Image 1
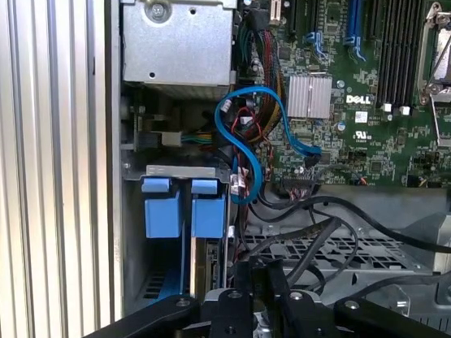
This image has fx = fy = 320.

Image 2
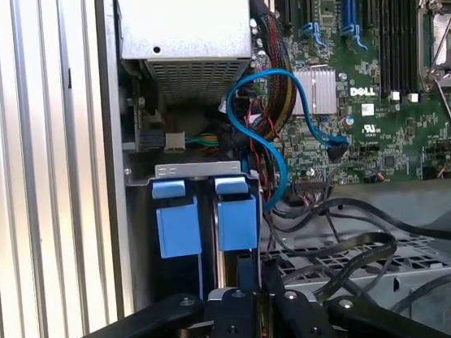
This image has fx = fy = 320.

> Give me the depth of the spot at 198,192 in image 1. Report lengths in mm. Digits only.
205
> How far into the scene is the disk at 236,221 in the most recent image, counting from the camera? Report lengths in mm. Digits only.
170
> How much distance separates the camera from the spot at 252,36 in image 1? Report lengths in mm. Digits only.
304
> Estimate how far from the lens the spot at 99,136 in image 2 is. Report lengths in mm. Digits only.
303
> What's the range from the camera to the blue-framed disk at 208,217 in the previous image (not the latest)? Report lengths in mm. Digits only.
211
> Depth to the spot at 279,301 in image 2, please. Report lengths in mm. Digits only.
104
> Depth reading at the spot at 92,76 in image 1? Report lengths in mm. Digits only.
342
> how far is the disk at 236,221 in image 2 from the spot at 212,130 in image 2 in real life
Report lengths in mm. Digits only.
133
